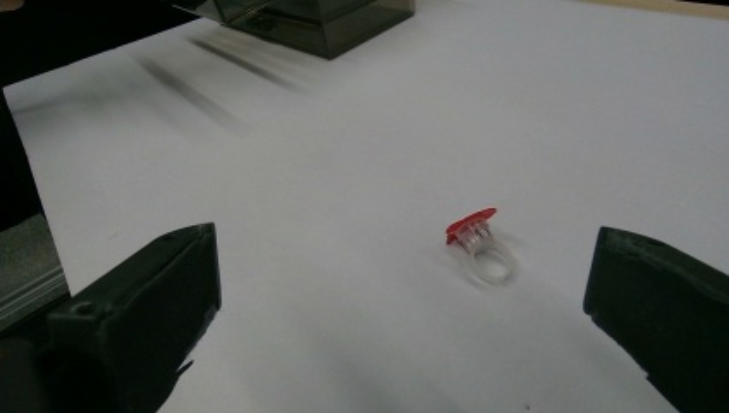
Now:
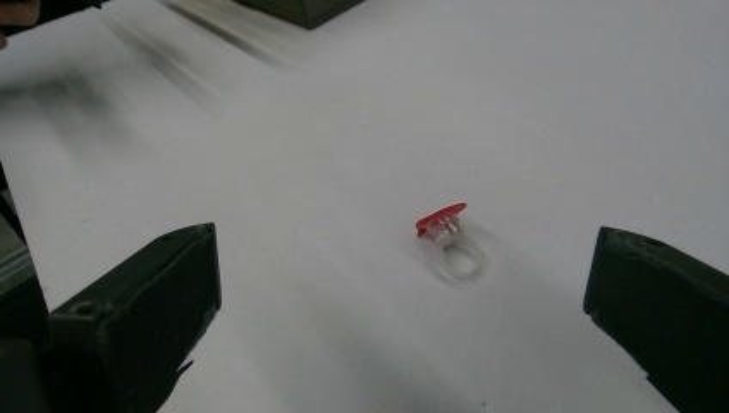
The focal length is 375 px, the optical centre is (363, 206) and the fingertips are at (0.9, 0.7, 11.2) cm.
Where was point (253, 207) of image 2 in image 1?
[279, 217]
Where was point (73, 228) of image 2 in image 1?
[103, 241]
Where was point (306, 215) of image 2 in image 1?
[332, 225]
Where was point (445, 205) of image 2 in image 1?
[474, 210]
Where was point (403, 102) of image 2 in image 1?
[424, 120]
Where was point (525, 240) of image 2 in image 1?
[555, 245]
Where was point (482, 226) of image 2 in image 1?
[510, 232]
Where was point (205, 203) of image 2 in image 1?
[233, 215]
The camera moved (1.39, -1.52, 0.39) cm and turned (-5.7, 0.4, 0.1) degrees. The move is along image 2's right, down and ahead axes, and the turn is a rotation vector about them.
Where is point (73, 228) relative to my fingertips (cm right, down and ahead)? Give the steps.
In image 1: (103, 241)
Lens distortion: small
With the camera's turn undone = (103, 241) rotated by (5.7, -0.4, -0.1) degrees = (100, 204)
Shift in x = 100 − 73 = 27 px
Pixels from centre = 100 − 363 = -263 px
Depth = (focal length × move right − pixels from centre × move ahead) ÷ shift = (375 × 1.39 − (-263) × 0.39) ÷ 27 = (521.25 − (-102.57)) ÷ 27 = 623.82 ÷ 27 = 23.1 cm
Right of the camera ≈ -18.1 cm
Down from the camera ≈ 1.4 cm
Offset = (right, down, depth) − fingertips = (-18.1, 1.4, 23.1) − (0.9, 0.7, 11.2) = (-19.0, 0.7, 11.9) cm
Would the fingertips close on that exact spot? no
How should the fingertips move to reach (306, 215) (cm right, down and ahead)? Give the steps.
In image 1: (332, 225)
Lens distortion: small
With the camera's turn undone = (332, 225) rotated by (5.7, -0.4, -0.1) degrees = (329, 188)
Shift in y = 188 − 215 = -27 px
Pixels from centre = 188 − 206 = -18 px
Depth = (focal length × move down − pixels from centre × move ahead) ÷ shift = (375 × (-1.52) − (-18) × 0.39) ÷ (-27) = (-570 − (-7.02)) ÷ (-27) = -562.98 ÷ (-27) = 20.9 cm
Right of the camera = (x − centre x) × depth ÷ focal length = (306 − 363) × 20.9 ÷ 375 = -3.2 cm
Down from the camera = (y − centre y) × depth ÷ focal length = (215 − 206) × 20.9 ÷ 375 = 0.5 cm
Offset = (right, down, depth) − fingertips = (-3.2, 0.5, 20.9) − (0.9, 0.7, 11.2) = (-4.1, -0.2, 9.7) cm
Would the fingertips close on that exact spot? no
